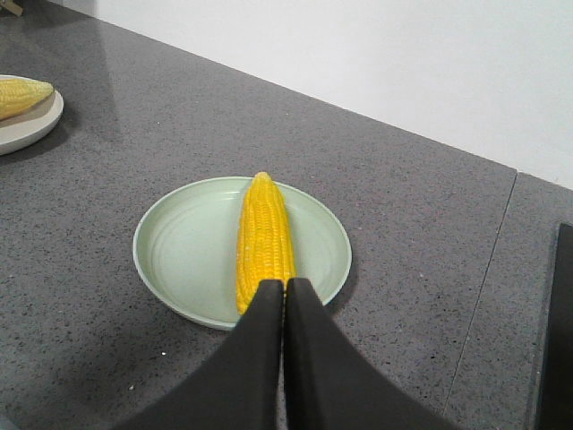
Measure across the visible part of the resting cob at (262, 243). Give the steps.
Actual span ≈ 4.6 cm
Endpoints: (237, 243), (291, 243)
Span in pixels = 291 - 237 = 54 px
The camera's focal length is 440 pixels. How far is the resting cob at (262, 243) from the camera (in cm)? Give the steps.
Distance = focal length × actual span / span in pixels = 440 × 4.6 / 54 = 37.5 cm
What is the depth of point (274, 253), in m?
0.36
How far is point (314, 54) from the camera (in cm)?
70.4
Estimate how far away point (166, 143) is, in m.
0.55
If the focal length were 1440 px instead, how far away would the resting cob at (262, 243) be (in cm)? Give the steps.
Distance = focal length × actual span / span in pixels = 1440 × 4.6 / 54 = 122.7 cm
